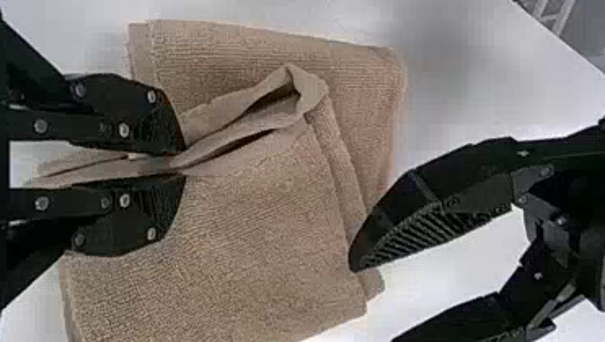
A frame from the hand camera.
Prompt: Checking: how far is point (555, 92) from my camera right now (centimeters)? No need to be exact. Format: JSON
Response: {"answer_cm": 35}

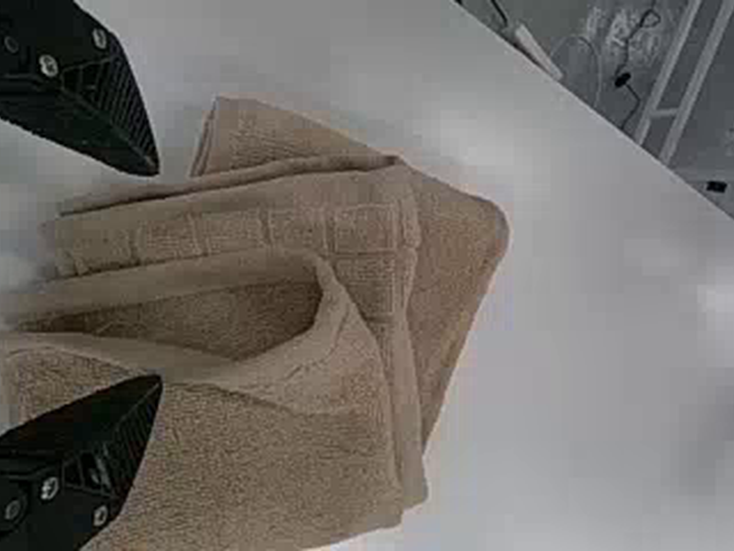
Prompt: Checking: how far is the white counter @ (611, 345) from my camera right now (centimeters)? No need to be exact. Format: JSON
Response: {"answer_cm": 41}

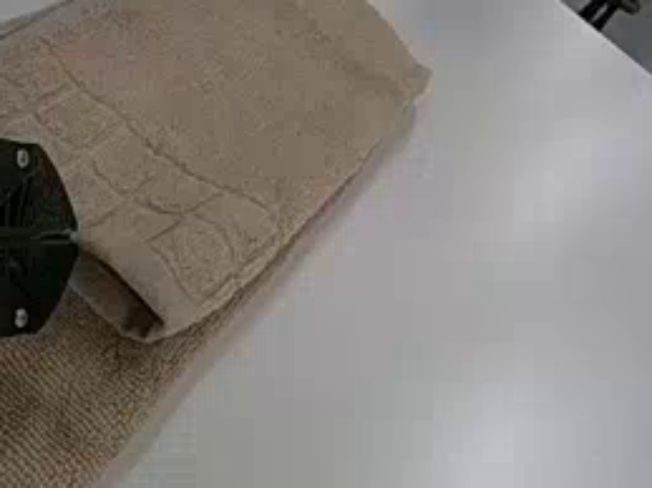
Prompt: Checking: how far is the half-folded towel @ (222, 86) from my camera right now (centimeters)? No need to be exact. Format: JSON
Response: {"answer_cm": 29}

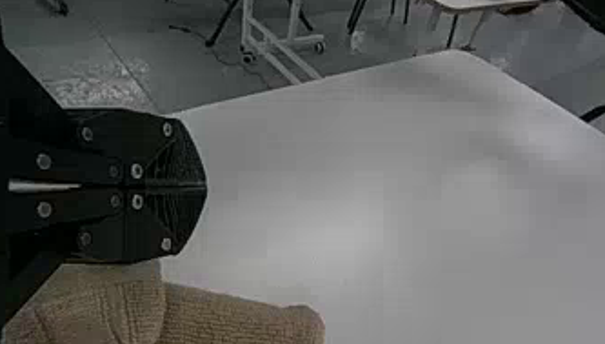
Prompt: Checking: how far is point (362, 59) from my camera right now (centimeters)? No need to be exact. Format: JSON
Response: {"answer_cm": 234}

